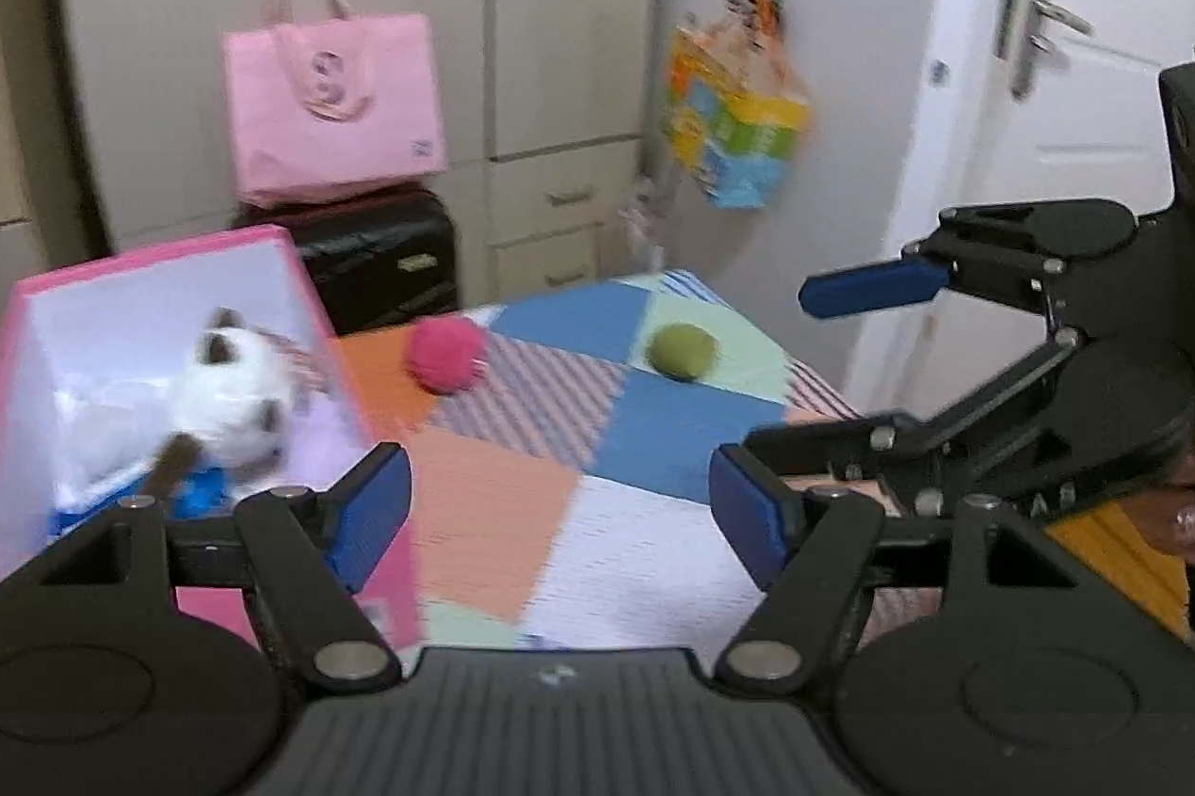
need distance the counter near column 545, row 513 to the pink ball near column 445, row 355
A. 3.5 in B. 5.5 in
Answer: B. 5.5 in
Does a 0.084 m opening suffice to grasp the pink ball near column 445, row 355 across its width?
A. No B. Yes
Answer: B. Yes
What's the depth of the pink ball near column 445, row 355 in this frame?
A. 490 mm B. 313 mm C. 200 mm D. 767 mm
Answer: A. 490 mm
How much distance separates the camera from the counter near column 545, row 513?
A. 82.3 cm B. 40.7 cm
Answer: B. 40.7 cm
